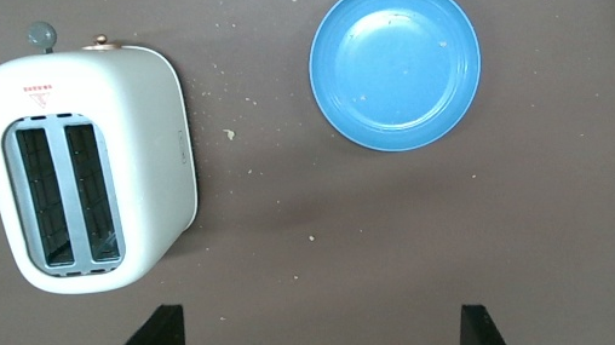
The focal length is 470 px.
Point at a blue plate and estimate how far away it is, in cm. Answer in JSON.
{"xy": [394, 58], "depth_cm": 55.8}
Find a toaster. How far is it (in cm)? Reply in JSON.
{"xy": [85, 126], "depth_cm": 42.4}
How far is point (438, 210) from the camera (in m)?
0.606
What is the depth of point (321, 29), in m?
0.528
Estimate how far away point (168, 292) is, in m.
0.608
